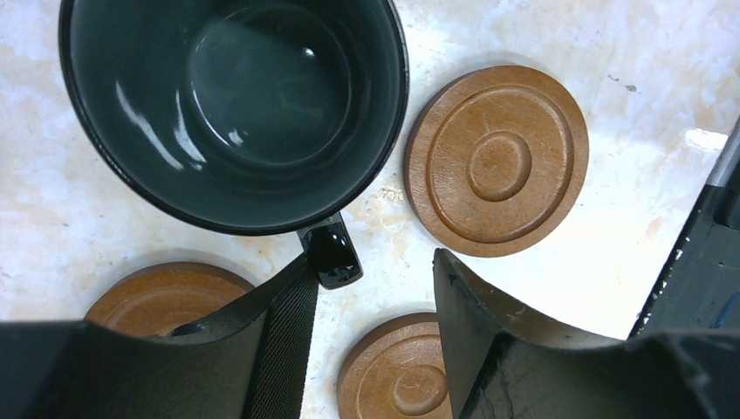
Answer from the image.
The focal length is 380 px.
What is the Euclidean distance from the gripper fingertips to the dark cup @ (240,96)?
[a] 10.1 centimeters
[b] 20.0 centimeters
a
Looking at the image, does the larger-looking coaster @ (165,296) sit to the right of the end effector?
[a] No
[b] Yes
a
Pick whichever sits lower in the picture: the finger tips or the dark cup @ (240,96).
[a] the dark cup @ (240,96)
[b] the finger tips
b
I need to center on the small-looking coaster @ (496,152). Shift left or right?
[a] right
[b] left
a
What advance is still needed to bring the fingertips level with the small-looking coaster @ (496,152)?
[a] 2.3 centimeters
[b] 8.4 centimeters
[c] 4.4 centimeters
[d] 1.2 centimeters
b
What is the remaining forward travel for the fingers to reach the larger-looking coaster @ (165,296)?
1.4 centimeters
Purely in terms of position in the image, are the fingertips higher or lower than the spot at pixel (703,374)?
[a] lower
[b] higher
b
